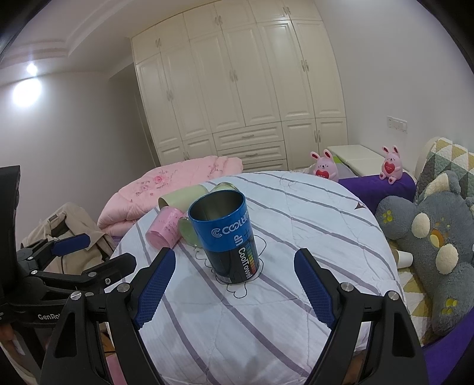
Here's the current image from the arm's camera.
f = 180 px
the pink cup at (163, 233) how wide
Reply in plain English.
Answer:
To fit around the pink cup at (163, 233), the fingers should spread 5.9 cm.
